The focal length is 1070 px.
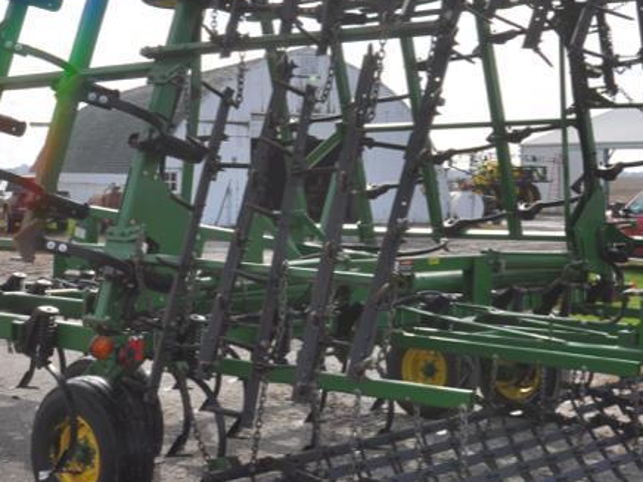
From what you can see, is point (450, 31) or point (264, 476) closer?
point (450, 31)

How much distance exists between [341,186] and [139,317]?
127 cm

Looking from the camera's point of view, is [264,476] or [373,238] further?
[373,238]

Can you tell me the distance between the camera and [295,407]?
8.12 m

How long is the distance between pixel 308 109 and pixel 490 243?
16.8 ft

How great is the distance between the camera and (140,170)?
207 inches

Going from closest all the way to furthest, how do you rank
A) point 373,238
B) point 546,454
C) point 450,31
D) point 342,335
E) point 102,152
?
point 450,31, point 546,454, point 342,335, point 373,238, point 102,152

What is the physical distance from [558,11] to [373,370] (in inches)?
107

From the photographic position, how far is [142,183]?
5284 millimetres

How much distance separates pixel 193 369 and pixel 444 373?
8.75ft

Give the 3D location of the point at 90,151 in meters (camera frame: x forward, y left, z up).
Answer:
(32.53, 6.94, 2.74)

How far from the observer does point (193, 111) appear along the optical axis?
6.43 metres

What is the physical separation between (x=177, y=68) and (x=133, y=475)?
194 centimetres

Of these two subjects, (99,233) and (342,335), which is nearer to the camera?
(342,335)

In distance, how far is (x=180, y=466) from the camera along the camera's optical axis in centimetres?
631

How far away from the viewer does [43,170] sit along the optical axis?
5858 mm

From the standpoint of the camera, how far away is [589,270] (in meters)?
6.83

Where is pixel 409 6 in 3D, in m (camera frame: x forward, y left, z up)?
(4.77, -0.40, 1.07)

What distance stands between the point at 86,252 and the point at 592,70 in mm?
3505

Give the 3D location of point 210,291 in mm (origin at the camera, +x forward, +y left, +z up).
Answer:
(5528, 564, -251)

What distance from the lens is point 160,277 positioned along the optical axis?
17.4 ft

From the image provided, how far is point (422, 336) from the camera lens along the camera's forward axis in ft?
16.5

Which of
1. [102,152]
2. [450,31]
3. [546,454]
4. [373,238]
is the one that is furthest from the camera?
[102,152]
